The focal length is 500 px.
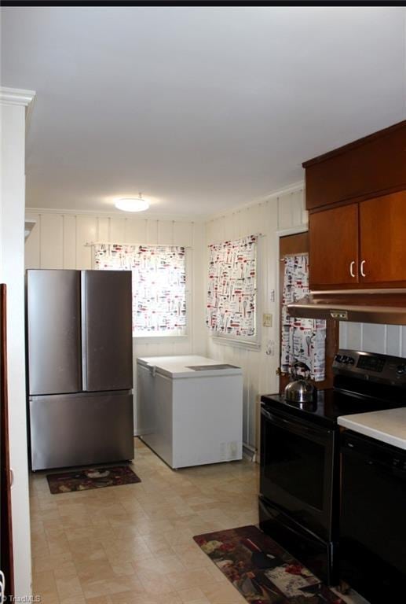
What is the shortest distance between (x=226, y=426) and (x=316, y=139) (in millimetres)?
2647

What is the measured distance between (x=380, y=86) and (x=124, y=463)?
12.0 ft

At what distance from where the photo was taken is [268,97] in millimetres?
2197

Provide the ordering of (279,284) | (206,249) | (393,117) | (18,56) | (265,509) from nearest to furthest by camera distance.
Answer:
1. (18,56)
2. (393,117)
3. (265,509)
4. (279,284)
5. (206,249)

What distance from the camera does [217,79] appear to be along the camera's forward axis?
6.60 ft

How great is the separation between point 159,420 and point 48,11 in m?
3.64

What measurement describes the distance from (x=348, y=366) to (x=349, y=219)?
35.5 inches

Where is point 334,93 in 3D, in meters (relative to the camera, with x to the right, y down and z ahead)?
(0.57, -0.89, 2.16)

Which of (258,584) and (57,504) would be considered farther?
(57,504)

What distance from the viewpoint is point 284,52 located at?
1779 mm

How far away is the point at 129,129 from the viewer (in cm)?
263

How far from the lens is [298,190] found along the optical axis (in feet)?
13.0

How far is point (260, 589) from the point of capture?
8.41ft

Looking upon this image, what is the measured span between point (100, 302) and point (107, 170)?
1.31 meters

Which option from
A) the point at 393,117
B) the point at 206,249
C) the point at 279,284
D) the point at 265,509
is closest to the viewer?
the point at 393,117

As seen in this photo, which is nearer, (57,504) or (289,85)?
(289,85)

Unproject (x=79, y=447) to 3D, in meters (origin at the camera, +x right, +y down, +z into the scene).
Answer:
(-1.06, 1.25, 4.33)

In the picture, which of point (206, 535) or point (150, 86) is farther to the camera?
point (206, 535)

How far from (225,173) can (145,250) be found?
1.97 meters

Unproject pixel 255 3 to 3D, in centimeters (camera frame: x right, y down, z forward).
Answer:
(15, -87, 146)

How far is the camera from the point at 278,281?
4.24 m

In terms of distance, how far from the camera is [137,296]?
532 cm

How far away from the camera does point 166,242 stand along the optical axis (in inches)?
216
